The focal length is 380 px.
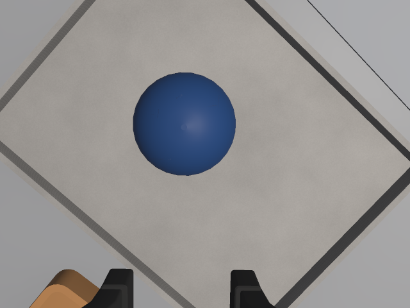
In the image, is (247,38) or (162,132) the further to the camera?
(247,38)

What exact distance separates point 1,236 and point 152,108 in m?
0.144

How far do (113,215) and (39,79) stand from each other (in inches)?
3.78

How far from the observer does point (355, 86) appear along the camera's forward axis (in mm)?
247

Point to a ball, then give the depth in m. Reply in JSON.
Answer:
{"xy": [184, 123], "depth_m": 0.185}

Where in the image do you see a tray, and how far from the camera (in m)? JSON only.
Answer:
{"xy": [232, 213], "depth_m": 0.251}

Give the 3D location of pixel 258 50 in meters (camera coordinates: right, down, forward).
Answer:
(0.033, -0.064, 0.239)

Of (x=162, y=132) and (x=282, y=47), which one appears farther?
(x=282, y=47)

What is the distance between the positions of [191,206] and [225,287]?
0.196ft

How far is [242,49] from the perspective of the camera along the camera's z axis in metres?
0.238

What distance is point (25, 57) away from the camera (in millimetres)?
236

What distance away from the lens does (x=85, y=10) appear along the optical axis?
9.06 inches

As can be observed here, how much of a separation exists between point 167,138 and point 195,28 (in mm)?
85

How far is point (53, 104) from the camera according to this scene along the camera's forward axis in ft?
0.777

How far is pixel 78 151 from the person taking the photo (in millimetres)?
241

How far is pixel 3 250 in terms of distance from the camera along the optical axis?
0.820 ft

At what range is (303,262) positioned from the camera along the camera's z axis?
25.7 centimetres

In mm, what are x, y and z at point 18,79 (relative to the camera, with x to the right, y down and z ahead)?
(-109, -43, 224)

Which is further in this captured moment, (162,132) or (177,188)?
(177,188)
